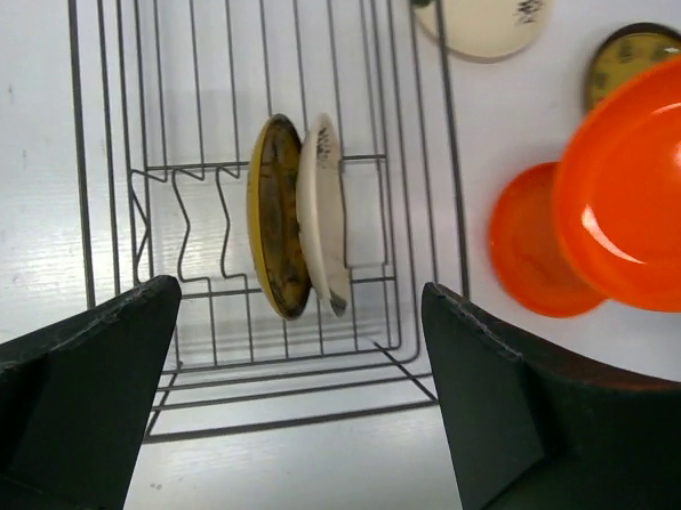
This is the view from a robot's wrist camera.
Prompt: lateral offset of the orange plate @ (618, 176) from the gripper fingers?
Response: Right: 7.8 inches.

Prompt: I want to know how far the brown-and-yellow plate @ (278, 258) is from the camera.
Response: 11.1 inches.

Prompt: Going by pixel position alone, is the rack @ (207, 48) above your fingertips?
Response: Yes.

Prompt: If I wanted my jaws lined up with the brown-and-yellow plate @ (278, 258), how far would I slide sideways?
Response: Left: 0.7 inches.

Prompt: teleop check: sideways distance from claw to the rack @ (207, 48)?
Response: Left: 3.7 inches.

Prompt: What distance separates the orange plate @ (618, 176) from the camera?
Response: 11.1 inches.

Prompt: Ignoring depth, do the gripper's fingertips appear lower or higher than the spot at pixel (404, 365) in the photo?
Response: Higher.

